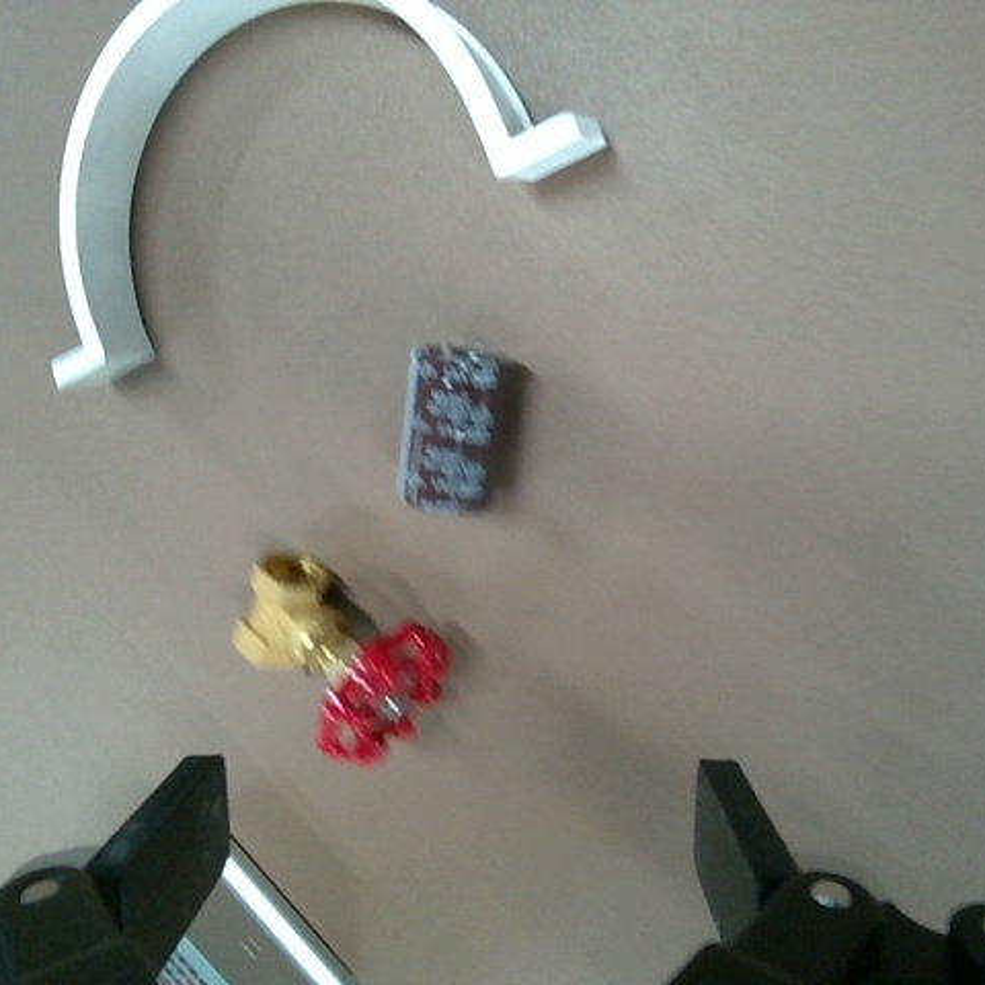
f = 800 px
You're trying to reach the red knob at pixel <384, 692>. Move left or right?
left
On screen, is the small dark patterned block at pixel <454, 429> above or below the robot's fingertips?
Above
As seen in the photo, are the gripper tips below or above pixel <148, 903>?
Above
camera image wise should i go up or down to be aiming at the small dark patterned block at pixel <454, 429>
up
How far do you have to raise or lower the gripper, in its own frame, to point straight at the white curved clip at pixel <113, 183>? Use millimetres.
159 up
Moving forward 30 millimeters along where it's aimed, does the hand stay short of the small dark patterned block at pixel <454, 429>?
Yes
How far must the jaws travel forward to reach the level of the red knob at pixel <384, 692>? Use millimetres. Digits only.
79
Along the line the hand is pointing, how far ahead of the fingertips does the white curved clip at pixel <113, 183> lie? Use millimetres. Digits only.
114
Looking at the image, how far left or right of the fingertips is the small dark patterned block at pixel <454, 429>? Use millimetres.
6 to the left
